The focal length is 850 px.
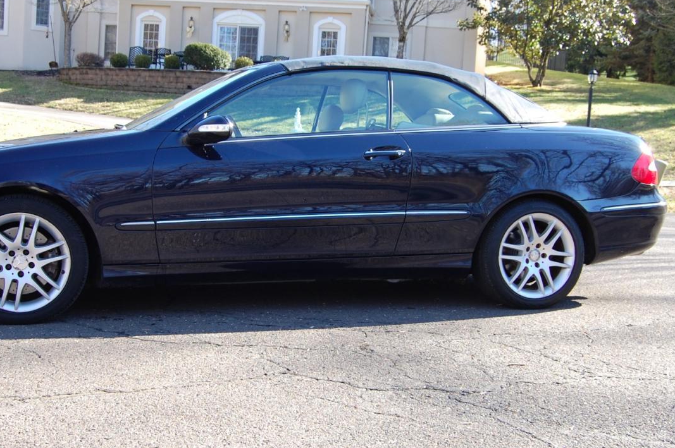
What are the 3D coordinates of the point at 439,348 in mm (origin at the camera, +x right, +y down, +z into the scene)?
(550, 671, 4591)

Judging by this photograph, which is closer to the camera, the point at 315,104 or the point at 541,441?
the point at 541,441

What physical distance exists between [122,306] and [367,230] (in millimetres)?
1625

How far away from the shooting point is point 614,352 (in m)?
4.68

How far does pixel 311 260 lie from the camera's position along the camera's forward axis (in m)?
5.14

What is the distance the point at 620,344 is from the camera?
15.9 feet

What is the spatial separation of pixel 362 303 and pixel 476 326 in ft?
2.77

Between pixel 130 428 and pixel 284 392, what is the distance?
0.76m

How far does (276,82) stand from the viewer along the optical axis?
17.4 feet

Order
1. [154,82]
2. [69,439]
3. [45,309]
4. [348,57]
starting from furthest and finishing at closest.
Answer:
[154,82] > [348,57] > [45,309] > [69,439]

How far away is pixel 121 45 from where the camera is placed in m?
33.6

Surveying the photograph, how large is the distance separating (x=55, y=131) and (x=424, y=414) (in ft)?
50.2

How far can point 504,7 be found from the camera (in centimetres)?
3193

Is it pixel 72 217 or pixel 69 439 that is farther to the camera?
pixel 72 217

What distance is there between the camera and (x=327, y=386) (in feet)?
12.9

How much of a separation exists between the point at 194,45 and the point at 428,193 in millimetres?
24878

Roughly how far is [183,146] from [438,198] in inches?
63.1

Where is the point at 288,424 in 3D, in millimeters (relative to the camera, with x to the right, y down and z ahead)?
(-200, 819, 3451)

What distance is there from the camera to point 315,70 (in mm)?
5406

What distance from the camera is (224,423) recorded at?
11.2 feet

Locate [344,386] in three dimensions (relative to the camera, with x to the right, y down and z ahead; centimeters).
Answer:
(3, 75, 393)

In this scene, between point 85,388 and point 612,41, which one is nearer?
point 85,388

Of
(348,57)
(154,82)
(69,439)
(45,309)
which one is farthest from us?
(154,82)
